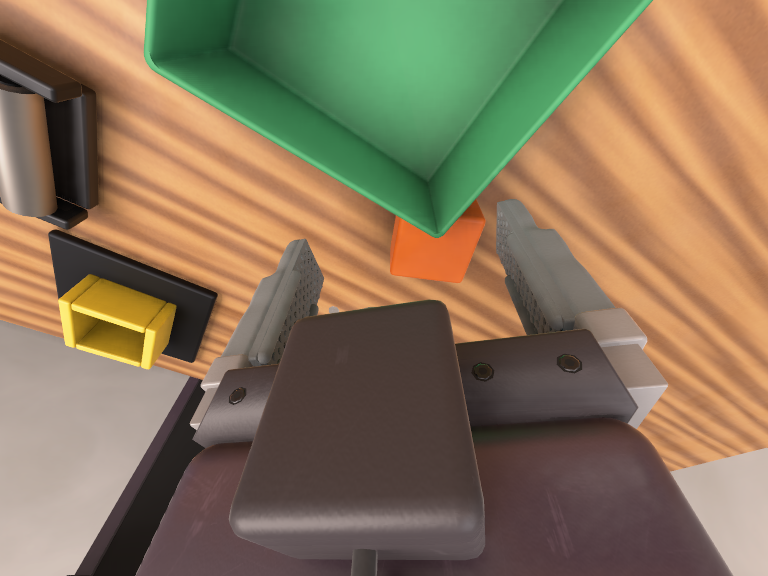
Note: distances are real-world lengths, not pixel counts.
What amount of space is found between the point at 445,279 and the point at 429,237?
0.04 meters

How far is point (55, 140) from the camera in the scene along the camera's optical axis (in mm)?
173

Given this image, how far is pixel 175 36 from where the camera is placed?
10.7 cm

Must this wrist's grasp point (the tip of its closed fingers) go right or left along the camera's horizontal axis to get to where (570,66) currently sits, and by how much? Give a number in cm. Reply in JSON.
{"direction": "right", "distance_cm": 5.7}

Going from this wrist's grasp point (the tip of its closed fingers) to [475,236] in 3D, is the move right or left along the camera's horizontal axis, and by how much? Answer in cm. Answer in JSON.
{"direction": "right", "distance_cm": 4.5}

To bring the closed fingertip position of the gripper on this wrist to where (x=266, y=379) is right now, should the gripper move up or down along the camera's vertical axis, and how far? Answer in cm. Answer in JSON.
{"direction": "down", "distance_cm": 4.7}

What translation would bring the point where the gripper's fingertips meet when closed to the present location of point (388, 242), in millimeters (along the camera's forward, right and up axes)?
(68, -6, 11)

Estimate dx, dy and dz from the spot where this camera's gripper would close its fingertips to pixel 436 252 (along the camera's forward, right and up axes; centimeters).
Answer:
(3.0, 2.4, -0.1)

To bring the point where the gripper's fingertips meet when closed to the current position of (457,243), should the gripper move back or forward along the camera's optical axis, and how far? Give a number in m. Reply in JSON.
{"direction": "forward", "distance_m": 0.025}

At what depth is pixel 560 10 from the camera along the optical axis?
132mm

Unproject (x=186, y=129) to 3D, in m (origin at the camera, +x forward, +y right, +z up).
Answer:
(0.176, -0.116, 0.093)

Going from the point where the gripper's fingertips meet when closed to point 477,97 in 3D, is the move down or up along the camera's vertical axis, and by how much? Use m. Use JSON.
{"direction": "up", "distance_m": 0.078}

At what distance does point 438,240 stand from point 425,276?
29 mm

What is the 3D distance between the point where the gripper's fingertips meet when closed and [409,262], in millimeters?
37

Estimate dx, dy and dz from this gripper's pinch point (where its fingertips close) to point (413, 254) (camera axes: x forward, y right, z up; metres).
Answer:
(0.032, 0.009, -0.002)

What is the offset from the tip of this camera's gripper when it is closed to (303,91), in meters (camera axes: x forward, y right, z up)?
(0.003, -0.052, 0.081)

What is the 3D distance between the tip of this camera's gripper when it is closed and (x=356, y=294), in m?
0.11

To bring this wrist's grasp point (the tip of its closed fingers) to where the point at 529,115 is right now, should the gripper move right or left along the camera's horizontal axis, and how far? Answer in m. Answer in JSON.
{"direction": "right", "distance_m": 0.048}

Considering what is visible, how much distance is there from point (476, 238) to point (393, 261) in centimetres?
5.3

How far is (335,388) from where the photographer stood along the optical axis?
0.05 meters
